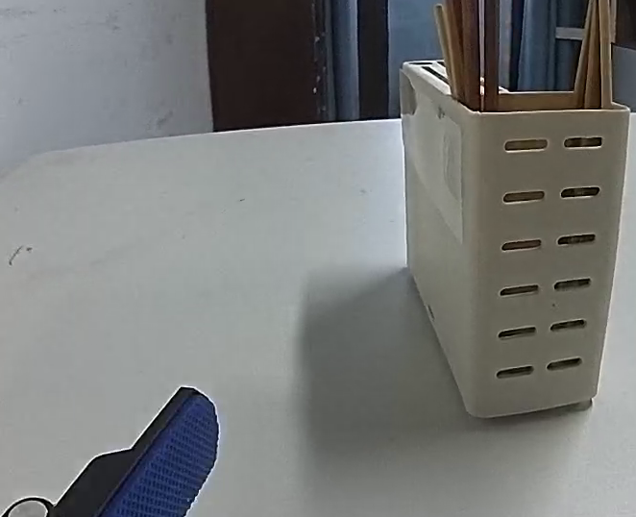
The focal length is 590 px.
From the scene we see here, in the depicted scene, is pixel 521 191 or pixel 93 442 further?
pixel 93 442

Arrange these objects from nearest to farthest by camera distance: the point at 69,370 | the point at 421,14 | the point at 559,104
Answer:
1. the point at 559,104
2. the point at 69,370
3. the point at 421,14

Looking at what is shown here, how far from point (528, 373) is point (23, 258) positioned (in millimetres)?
520

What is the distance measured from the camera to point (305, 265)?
0.50m

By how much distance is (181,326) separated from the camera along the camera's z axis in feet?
1.40

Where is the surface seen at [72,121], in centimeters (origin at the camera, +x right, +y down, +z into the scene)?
(-56.6, -29.4, 123.2)

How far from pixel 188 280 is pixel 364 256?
0.15 m

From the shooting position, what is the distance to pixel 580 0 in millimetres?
2799

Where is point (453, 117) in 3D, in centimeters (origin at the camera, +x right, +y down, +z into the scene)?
(6.0, -6.3, 25.5)

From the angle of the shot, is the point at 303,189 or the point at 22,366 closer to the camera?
the point at 22,366

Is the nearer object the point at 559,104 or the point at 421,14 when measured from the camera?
the point at 559,104

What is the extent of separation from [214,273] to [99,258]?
139mm

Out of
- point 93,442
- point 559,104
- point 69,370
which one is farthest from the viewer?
point 69,370

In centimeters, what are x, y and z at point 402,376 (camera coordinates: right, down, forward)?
(4.9, 7.0, 34.7)

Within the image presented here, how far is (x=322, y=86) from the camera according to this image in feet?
8.31

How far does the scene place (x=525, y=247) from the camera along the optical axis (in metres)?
0.25

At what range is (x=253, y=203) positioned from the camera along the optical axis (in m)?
0.66

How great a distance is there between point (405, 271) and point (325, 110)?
2.26m

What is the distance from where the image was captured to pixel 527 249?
0.25 metres

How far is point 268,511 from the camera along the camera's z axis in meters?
0.26

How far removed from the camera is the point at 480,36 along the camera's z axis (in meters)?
0.25

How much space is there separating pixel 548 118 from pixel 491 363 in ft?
0.40

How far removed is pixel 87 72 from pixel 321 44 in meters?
1.44
